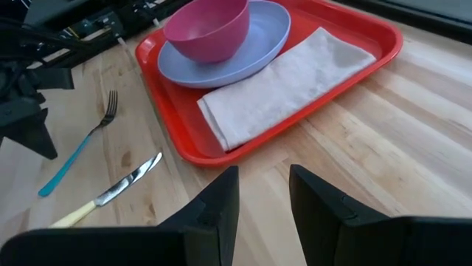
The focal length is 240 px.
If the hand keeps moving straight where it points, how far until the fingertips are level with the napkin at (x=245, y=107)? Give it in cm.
Roughly 23.3 cm.

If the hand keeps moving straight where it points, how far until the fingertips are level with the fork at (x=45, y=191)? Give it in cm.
Roughly 21.2 cm.

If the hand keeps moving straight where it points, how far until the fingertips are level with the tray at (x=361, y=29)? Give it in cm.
Roughly 31.9 cm.

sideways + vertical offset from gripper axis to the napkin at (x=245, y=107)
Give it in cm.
It's 0.4 cm left and 2.9 cm down.

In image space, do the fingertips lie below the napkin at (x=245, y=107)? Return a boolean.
True.

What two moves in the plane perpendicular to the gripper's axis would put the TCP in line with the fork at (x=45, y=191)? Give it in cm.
Go 31.1 cm left and 15.6 cm down.

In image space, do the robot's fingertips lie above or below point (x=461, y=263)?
In the picture, the robot's fingertips are above point (x=461, y=263).

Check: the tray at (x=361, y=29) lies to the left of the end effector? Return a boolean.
False

